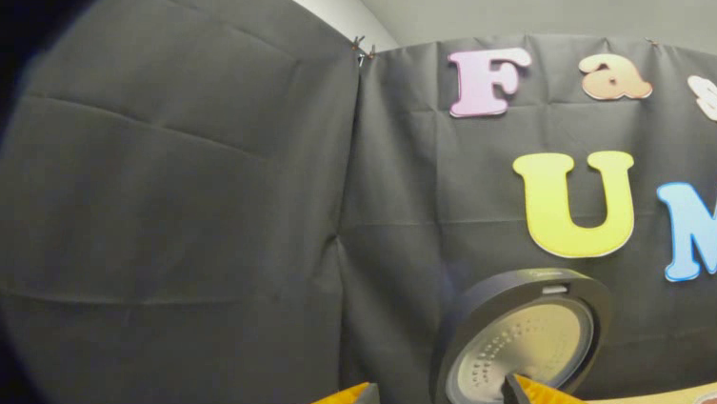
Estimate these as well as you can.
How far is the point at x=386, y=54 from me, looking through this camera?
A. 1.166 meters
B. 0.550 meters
A. 1.166 meters
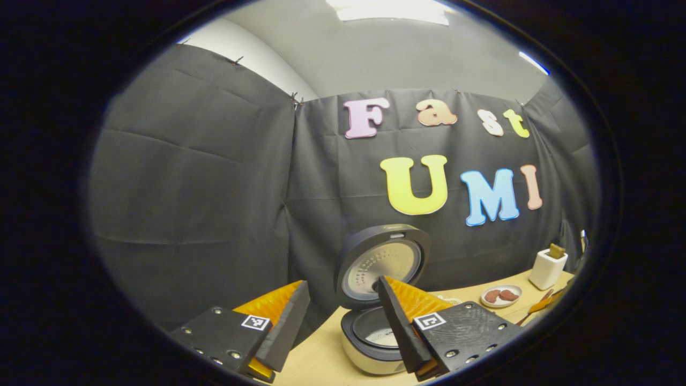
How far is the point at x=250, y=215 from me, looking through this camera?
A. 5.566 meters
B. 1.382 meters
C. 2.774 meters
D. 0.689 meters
D. 0.689 meters
